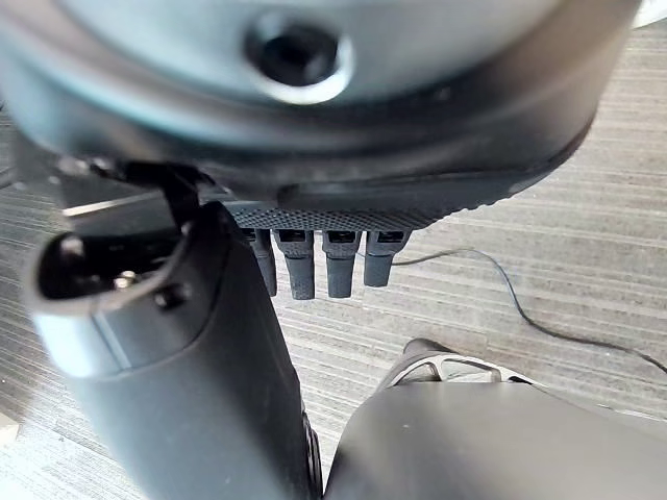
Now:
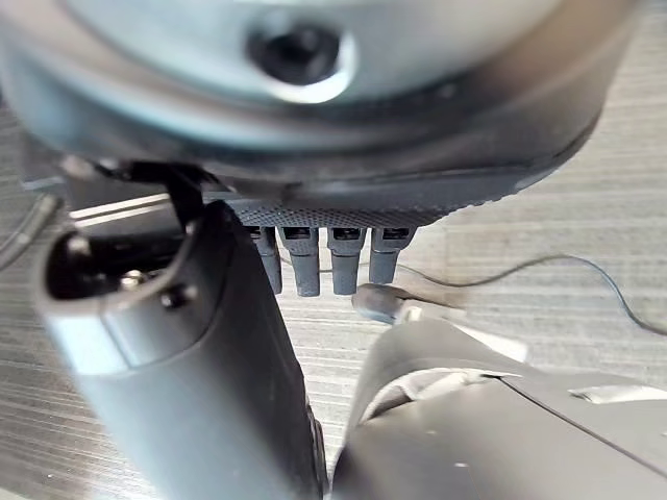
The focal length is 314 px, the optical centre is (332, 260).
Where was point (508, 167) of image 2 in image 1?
on the gripper
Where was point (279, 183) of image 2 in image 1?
on the gripper
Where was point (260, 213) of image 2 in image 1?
on the gripper
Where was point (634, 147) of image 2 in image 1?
hidden
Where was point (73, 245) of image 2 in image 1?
on the gripper
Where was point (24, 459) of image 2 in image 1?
out of view
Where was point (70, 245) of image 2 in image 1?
on the gripper
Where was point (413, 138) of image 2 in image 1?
on the gripper
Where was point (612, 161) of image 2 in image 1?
hidden
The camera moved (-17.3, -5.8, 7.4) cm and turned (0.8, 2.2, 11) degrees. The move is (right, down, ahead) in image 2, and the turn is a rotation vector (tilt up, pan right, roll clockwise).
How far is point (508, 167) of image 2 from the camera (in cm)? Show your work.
Match in image 1: it moves with the camera, so can't triangulate
Depth ≈ 6.9 cm
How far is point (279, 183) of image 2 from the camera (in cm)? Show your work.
Match in image 1: it moves with the camera, so can't triangulate
Depth ≈ 6.4 cm
